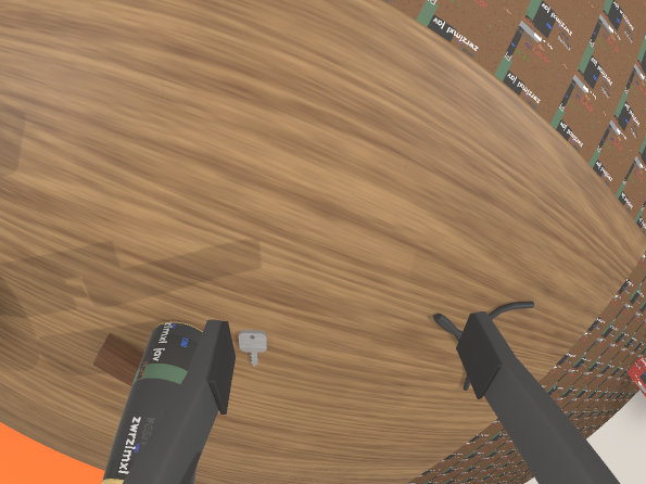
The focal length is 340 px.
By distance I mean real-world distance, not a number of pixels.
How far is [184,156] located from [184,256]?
0.07 m

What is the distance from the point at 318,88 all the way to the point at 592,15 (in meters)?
1.20

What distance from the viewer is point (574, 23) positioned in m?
0.69

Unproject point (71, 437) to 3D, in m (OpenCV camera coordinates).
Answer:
(-0.363, 0.289, 0.336)

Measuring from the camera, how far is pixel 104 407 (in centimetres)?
29.1

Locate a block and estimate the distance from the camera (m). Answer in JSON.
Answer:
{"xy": [118, 359], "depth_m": 0.225}

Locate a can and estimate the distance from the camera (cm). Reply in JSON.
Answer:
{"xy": [151, 397], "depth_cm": 16.9}

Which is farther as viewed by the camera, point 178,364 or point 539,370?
point 539,370

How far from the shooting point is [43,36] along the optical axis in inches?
4.84

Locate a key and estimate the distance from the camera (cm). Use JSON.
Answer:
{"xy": [253, 343], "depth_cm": 24.5}

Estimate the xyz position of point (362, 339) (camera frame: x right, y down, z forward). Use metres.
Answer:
(0.031, 0.077, 0.259)

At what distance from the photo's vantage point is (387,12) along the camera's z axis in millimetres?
146

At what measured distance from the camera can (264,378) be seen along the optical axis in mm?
273

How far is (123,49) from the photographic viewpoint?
0.14 meters

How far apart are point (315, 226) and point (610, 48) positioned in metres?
1.29

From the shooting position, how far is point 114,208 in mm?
184

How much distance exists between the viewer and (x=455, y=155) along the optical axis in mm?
190

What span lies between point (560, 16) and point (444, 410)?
1.10 metres

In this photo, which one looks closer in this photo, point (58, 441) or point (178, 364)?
point (178, 364)

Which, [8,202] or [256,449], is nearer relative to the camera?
[8,202]
